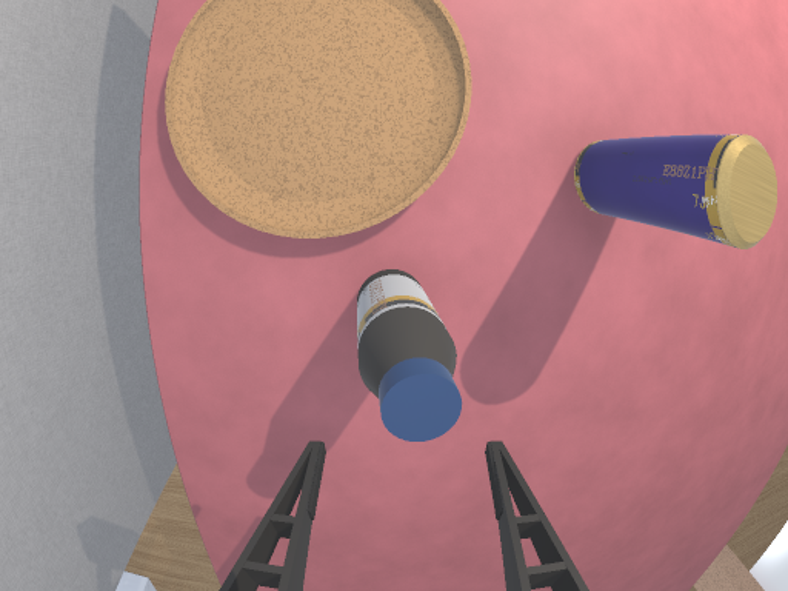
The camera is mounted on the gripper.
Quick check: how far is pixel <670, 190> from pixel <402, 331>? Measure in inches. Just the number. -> 6
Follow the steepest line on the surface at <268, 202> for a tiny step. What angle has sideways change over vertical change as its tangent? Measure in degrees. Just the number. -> 69
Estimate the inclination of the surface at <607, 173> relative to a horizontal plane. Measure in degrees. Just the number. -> 90
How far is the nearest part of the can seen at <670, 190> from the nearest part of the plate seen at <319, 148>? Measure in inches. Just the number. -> 3
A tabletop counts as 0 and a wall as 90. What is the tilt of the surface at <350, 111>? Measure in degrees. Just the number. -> 0
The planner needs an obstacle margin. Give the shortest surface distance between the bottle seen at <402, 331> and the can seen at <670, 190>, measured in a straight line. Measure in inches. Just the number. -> 5
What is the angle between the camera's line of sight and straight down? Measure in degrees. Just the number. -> 18
